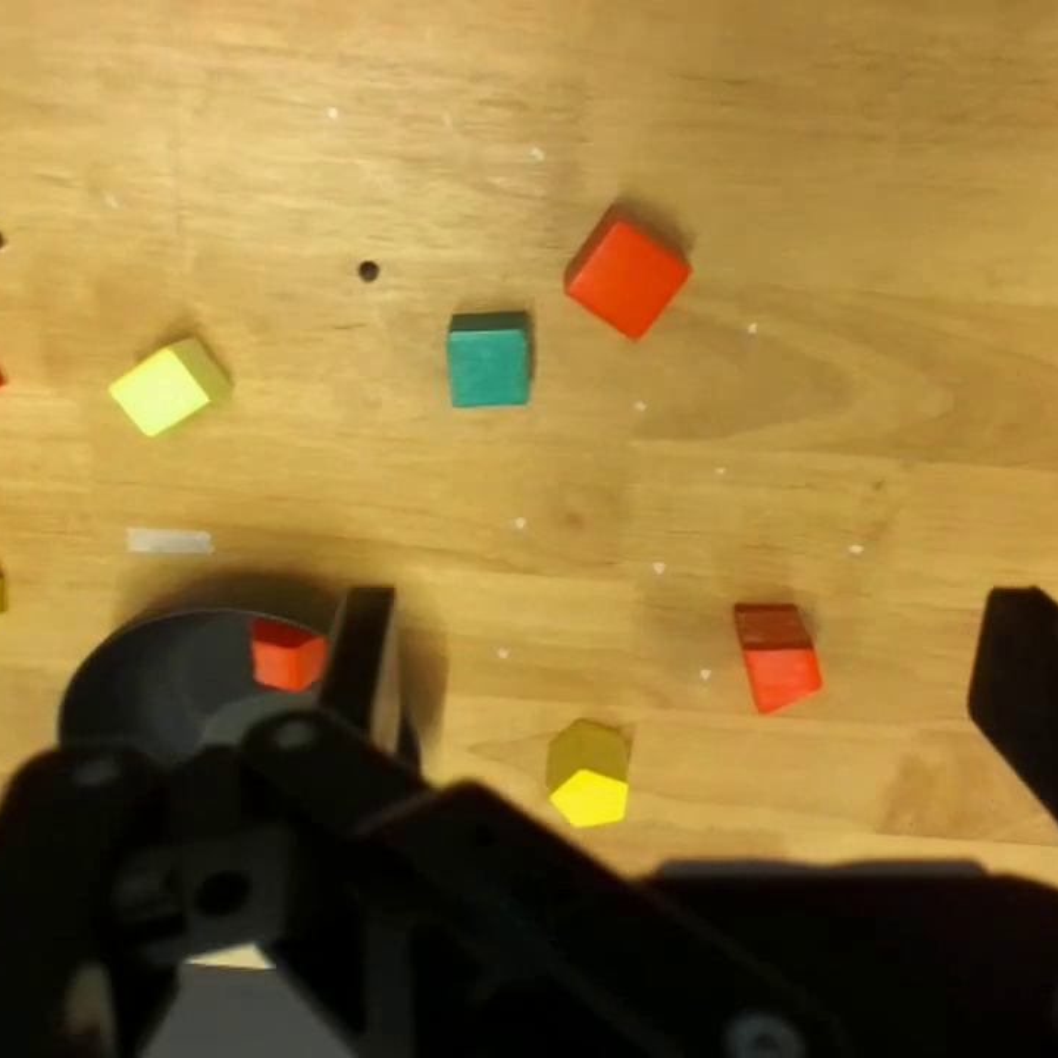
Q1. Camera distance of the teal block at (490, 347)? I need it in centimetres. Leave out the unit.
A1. 44.2

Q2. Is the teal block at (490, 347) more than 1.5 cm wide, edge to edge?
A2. Yes

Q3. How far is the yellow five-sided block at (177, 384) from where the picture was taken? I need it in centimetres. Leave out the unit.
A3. 45.4

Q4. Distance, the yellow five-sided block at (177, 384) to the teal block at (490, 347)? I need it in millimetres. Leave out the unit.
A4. 133

